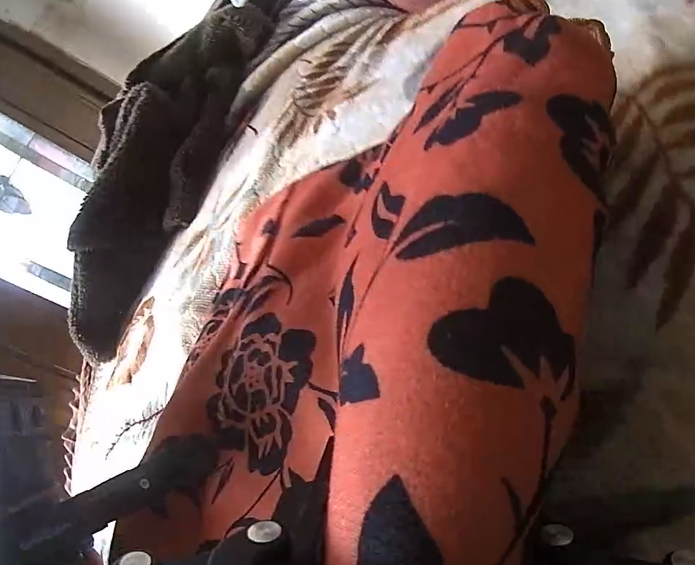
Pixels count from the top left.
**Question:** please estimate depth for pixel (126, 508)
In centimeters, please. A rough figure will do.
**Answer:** About 17 centimetres

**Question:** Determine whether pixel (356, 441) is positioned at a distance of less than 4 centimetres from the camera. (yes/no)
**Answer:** No

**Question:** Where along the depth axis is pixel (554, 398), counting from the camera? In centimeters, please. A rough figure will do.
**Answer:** About 8 centimetres

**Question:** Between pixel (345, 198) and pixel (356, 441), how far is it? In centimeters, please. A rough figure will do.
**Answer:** About 16 centimetres

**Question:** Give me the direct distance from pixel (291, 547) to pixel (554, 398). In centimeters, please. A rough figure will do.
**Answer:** About 6 centimetres

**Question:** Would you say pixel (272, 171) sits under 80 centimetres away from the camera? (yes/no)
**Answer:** Yes

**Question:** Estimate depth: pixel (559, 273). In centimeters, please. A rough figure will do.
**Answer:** About 9 centimetres

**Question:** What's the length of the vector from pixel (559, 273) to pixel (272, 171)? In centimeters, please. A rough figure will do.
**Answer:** About 37 centimetres

